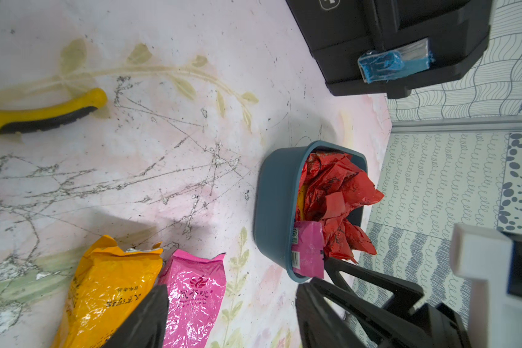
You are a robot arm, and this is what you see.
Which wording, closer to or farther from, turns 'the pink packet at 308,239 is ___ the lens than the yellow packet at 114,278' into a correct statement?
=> Farther from.
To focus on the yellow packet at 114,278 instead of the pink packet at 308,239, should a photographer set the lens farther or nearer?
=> Nearer.
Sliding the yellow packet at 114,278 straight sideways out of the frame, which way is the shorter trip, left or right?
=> Left.
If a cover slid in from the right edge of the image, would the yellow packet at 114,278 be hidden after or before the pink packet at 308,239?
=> After.
